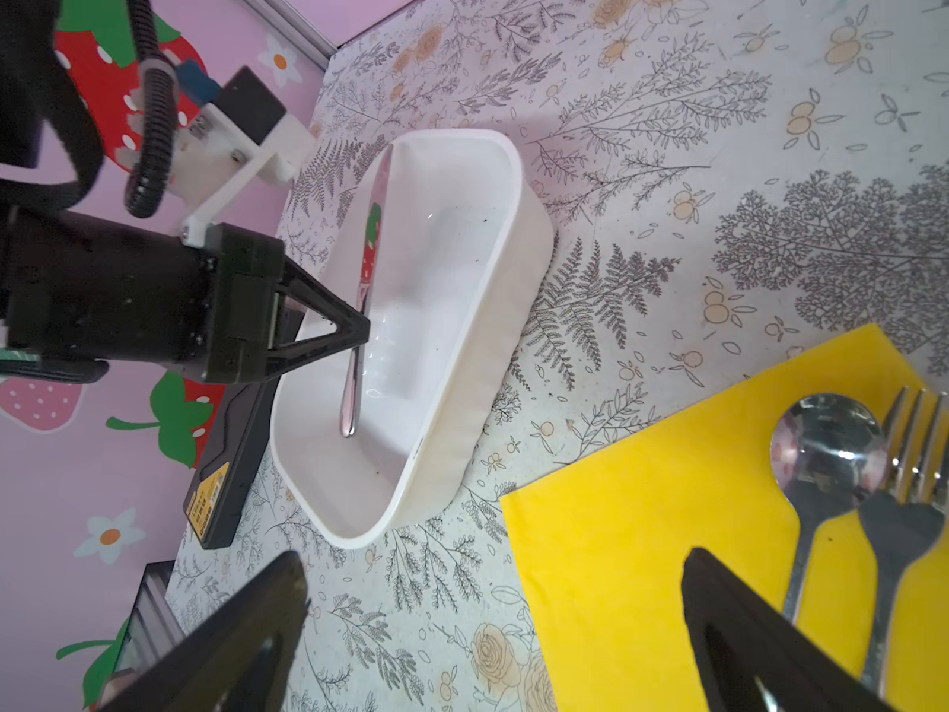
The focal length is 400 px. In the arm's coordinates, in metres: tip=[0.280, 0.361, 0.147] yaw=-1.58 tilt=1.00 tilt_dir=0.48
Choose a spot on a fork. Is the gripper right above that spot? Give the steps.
Fork: pixel (917, 474)
Going straight down, the gripper lands at: (648, 542)
Gap right in the image ≈ 0.101 m
Gap up in the image ≈ 0.024 m
Image right, in the arm's axes = (cos(yaw), sin(yaw)) = (cos(-1.58), sin(-1.58)) = (-0.009, -1.000)
Image up, in the arm's axes = (-sin(yaw), cos(yaw)) = (1.000, -0.009)
Move = gap right · image right + gap up · image up = 0.101 · (-0.009, -1.000) + 0.024 · (1.000, -0.009) = (0.023, -0.101) m
Target = tip + move = (0.280, 0.361) + (0.023, -0.101) = (0.303, 0.260) m
Length of the move = √(0.023² + (-0.101)²) = 0.104 m
Lined up (within 0.02 m)? 0.104 ≥ 0.02, so no
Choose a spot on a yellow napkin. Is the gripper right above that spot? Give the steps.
Yellow napkin: pixel (671, 555)
Going straight down, the gripper lands at: (648, 542)
Gap right in the image ≈ 0.010 m
Gap up in the image ≈ -0.006 m
Image right, in the arm's axes = (cos(yaw), sin(yaw)) = (cos(-1.58), sin(-1.58)) = (-0.009, -1.000)
Image up, in the arm's axes = (-sin(yaw), cos(yaw)) = (1.000, -0.009)
Move = gap right · image right + gap up · image up = 0.010 · (-0.009, -1.000) + (-0.006) · (1.000, -0.009) = (-0.006, -0.010) m
Target = tip + move = (0.280, 0.361) + (-0.006, -0.010) = (0.274, 0.351) m
Length of the move = √((-0.006)² + (-0.010)²) = 0.012 m
Lined up (within 0.02 m)? 0.012 < 0.02, so yes
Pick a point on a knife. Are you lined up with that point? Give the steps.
Knife: pixel (372, 245)
Going straight down, the gripper lands at: (648, 542)
Gap right in the image ≈ -0.155 m
Gap up in the image ≈ 0.184 m
Image right, in the arm's axes = (cos(yaw), sin(yaw)) = (cos(-1.58), sin(-1.58)) = (-0.009, -1.000)
Image up, in the arm's axes = (-sin(yaw), cos(yaw)) = (1.000, -0.009)
Move = gap right · image right + gap up · image up = -0.155 · (-0.009, -1.000) + 0.184 · (1.000, -0.009) = (0.185, 0.153) m
Target = tip + move = (0.280, 0.361) + (0.185, 0.153) = (0.465, 0.514) m
Length of the move = √(0.185² + 0.153²) = 0.240 m
Lined up (within 0.02 m)? 0.240 ≥ 0.02, so no
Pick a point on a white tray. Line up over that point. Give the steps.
White tray: pixel (516, 296)
Going straight down, the gripper lands at: (648, 542)
Gap right in the image ≈ -0.050 m
Gap up in the image ≈ 0.126 m
Image right, in the arm's axes = (cos(yaw), sin(yaw)) = (cos(-1.58), sin(-1.58)) = (-0.009, -1.000)
Image up, in the arm's axes = (-sin(yaw), cos(yaw)) = (1.000, -0.009)
Move = gap right · image right + gap up · image up = -0.050 · (-0.009, -1.000) + 0.126 · (1.000, -0.009) = (0.126, 0.049) m
Target = tip + move = (0.280, 0.361) + (0.126, 0.049) = (0.406, 0.410) m
Length of the move = √(0.126² + 0.049²) = 0.135 m
Lined up before moving (within 0.02 m)? 0.135 ≥ 0.02, so no
